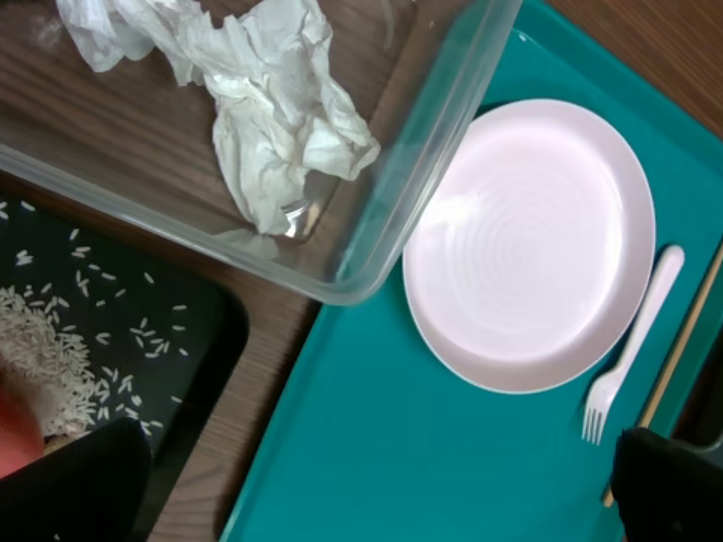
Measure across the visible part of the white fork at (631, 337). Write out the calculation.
True size ≈ 16.0 cm
Edge pixels: (585, 438), (674, 245)
Apparent size = √((674 - 585)² + (438 - 245)²) = 213 px
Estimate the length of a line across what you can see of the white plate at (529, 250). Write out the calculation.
True size ≈ 18.8 cm
Edge pixels: (466, 380), (605, 121)
Apparent size = √((605 - 466)² + (380 - 121)²) = 294 px
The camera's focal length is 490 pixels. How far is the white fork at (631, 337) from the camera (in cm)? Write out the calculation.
Distance = focal length · true size / apparent size = 490 · 16.0 / 213 = 36.8 cm
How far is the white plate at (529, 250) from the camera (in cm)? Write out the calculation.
Distance = focal length · true size / apparent size = 490 · 18.8 / 294 = 31.3 cm
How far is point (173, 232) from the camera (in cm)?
17.1
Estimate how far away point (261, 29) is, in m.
0.237
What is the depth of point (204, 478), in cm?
28.7
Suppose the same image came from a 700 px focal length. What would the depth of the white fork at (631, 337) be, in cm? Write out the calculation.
Distance = focal length · true size / apparent size = 700 · 16.0 / 213 = 52.6 cm
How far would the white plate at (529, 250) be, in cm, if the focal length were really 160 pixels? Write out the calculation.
Distance = focal length · true size / apparent size = 160 · 18.8 / 294 = 10.2 cm
